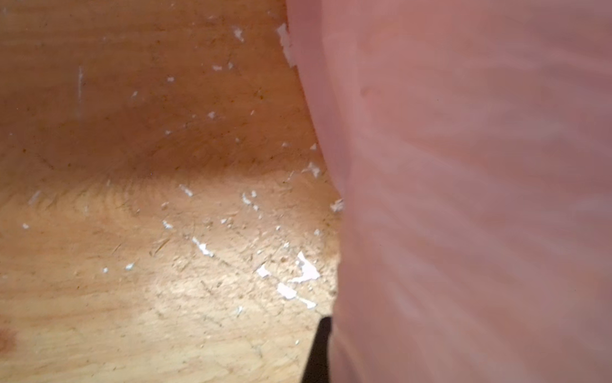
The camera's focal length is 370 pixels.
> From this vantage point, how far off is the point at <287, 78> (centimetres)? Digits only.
18.3
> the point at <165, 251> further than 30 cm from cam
No
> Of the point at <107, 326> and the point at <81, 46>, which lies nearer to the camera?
point at <81, 46>
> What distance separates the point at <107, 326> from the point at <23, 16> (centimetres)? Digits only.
13.3
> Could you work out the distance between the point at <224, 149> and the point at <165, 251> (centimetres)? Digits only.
5.3
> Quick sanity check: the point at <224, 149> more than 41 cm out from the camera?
No
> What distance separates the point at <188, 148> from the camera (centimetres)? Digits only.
18.1
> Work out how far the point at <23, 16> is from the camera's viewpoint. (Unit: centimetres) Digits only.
15.6
